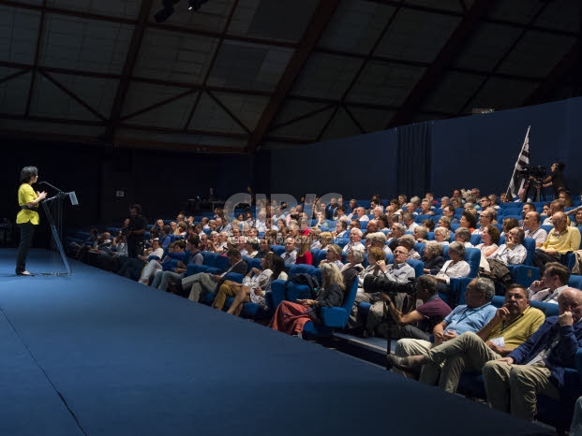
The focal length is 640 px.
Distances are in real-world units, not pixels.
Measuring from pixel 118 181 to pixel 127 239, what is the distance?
6.79 metres

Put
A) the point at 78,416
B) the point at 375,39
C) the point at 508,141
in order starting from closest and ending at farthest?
the point at 78,416
the point at 508,141
the point at 375,39

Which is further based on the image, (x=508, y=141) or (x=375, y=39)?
(x=375, y=39)

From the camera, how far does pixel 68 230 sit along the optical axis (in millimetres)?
15760

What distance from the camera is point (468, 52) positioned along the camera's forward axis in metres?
14.4

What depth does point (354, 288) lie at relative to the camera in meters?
5.23

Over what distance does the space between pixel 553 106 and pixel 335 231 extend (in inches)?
169

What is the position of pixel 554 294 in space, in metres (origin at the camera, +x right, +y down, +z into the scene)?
(1.66, 0.48, 4.03)

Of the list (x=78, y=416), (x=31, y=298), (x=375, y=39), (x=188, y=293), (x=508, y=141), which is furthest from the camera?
(x=375, y=39)

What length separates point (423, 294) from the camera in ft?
14.7

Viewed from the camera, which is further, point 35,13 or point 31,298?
point 35,13

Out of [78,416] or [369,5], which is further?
[369,5]

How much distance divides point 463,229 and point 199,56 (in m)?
8.84

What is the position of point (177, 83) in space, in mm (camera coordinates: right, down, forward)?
(-2514, -2981, 14063)

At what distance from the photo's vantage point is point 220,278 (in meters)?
6.58

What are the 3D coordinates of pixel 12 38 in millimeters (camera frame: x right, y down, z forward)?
(-5391, -3476, 12246)

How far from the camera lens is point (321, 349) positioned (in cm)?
385

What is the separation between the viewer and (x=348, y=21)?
13.2 metres

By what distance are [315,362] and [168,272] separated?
163 inches

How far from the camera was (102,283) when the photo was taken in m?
7.03

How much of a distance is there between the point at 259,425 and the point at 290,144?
14158mm

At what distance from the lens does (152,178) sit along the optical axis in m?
16.8

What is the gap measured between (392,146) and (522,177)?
326cm
